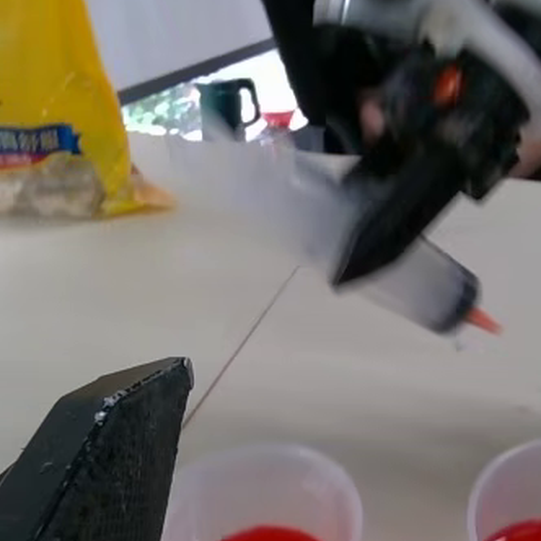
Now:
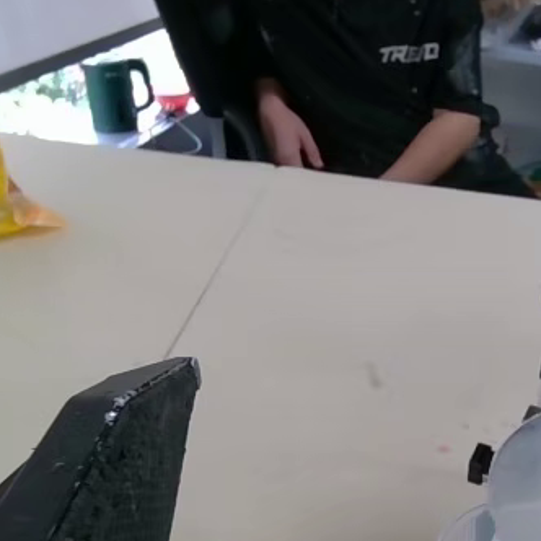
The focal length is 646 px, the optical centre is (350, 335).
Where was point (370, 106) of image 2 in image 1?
hidden
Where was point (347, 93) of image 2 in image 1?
hidden
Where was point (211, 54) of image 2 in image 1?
[316, 64]
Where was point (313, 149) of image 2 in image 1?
hidden
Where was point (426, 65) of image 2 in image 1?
hidden
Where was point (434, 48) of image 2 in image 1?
hidden
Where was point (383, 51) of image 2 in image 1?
hidden
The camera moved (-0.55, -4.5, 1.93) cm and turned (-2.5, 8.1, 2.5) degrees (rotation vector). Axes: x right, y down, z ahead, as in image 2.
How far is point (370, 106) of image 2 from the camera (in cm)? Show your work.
Match in image 1: hidden, so can't triangulate
Depth by eye ≈ 102.4 cm
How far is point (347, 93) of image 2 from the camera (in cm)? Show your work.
Match in image 1: hidden, so can't triangulate
Depth by eye ≈ 101.4 cm
